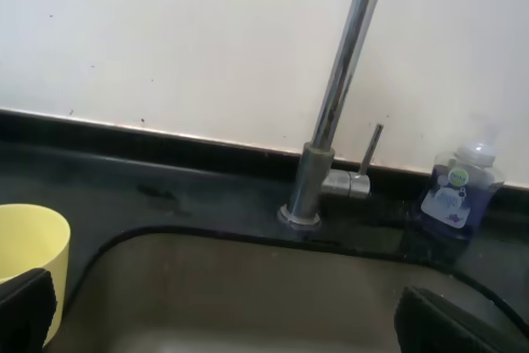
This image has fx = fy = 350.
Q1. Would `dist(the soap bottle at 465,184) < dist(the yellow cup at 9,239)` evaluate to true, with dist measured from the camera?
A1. No.

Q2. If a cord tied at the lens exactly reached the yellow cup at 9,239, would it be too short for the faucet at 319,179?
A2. Yes.

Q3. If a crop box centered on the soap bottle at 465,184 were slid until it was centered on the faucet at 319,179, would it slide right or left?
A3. Left.

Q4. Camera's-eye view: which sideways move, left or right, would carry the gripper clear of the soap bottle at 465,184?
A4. Left.

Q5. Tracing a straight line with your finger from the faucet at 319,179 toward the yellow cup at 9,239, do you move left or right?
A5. Left.

